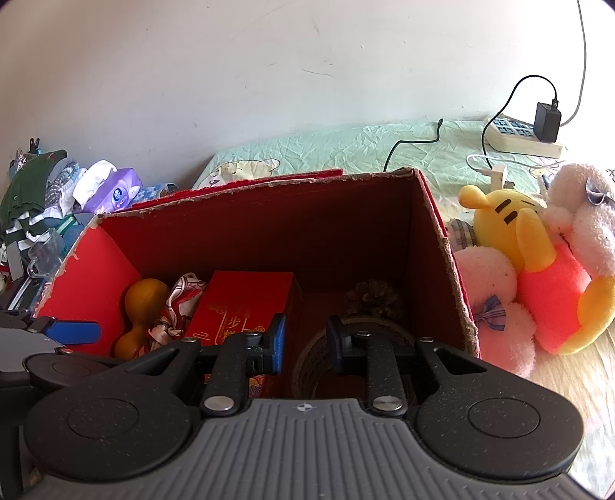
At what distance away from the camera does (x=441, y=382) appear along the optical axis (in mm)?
60

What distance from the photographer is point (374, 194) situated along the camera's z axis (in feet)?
0.63

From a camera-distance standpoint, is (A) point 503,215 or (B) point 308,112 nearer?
(A) point 503,215

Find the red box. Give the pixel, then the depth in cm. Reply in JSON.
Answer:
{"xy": [441, 239], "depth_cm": 13.1}

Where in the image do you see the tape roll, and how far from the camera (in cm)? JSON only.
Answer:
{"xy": [318, 365], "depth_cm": 19.6}

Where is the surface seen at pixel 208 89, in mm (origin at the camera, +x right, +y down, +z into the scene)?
(-202, -333, 505)

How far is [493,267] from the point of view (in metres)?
0.18

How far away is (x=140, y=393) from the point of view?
0.176 feet

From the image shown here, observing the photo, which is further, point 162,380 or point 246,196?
point 246,196

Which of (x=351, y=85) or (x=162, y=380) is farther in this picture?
(x=351, y=85)

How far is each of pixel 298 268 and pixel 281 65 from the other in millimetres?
436

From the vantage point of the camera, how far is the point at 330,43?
437mm

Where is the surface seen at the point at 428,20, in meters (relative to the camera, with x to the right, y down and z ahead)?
(0.234, -0.436, 0.377)

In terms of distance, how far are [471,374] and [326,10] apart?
57.1 cm

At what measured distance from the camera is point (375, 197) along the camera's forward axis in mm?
195

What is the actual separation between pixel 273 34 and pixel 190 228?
17.08 inches

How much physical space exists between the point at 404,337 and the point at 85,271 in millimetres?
275

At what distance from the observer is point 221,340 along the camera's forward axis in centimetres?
21.2

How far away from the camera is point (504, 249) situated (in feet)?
0.63
